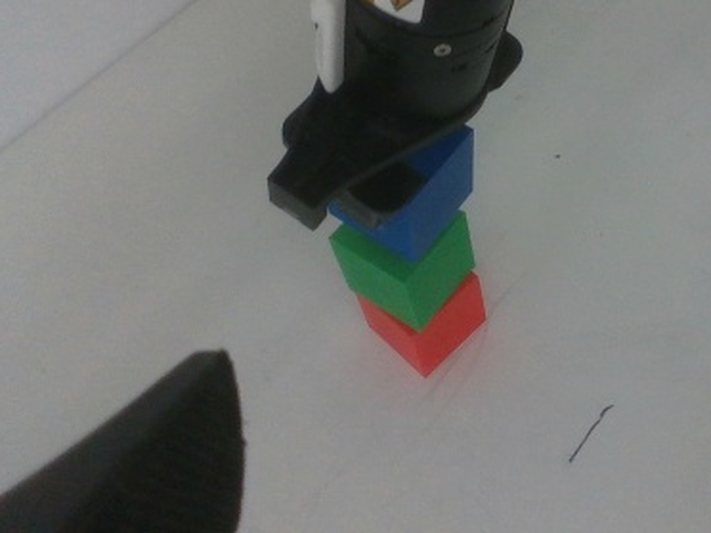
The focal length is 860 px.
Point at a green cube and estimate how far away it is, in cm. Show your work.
Position in the image: (409, 287)
Edges: (347, 281), (472, 267)
Span in the image = sqrt((472 - 347)^2 + (281 - 267)^2) = 126 px
Real span ≈ 6.6 cm
Depth = focal length * real span / span in the image = 860 * 6.6 / 126 = 45.0 cm
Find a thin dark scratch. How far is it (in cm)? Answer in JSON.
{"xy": [608, 405], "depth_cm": 47.7}
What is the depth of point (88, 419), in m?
0.521
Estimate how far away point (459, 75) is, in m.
0.289
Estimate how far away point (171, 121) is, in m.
0.672
